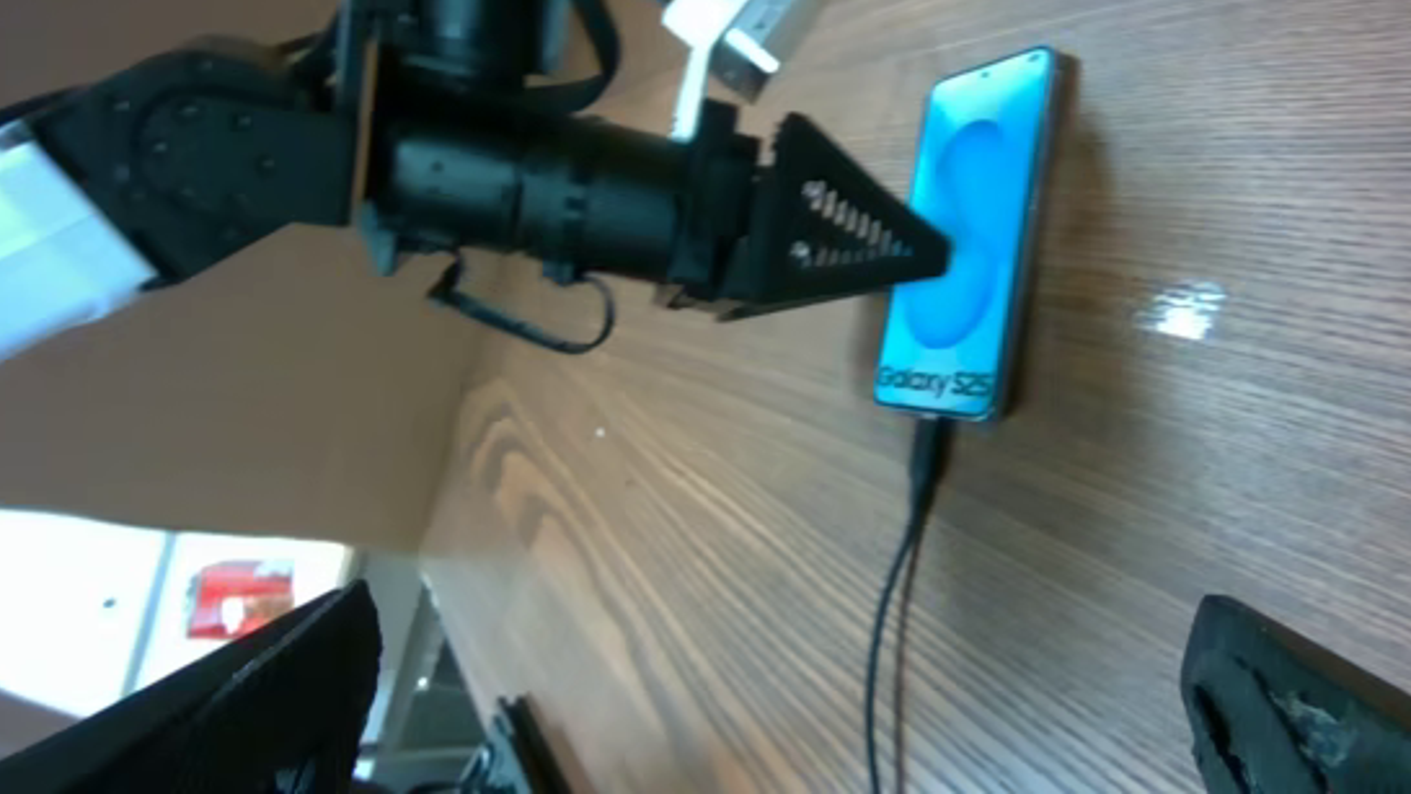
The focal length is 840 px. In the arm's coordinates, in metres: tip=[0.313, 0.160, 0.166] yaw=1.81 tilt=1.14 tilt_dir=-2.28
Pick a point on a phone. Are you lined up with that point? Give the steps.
Phone: at (988, 120)
Where the gripper would land if it went straight down: (1377, 660)
Gap right in the image: about -0.085 m
Gap up in the image: about 0.200 m
Image right, in the arm's axes = (cos(yaw), sin(yaw)) = (cos(1.81), sin(1.81)) = (-0.237, 0.972)
Image up, in the arm's axes = (-sin(yaw), cos(yaw)) = (-0.972, -0.237)
Move = gap right * image right + gap up * image up = -0.085 * (-0.237, 0.972) + 0.200 * (-0.972, -0.237) = (-0.174, -0.130) m
Goal = tip + move = (0.313, 0.160) + (-0.174, -0.130) = (0.139, 0.030) m
Distance to move = sqrt((-0.174)^2 + (-0.130)^2) = 0.217 m
Lined up (within 0.02 m)? 0.217 >= 0.02, so no
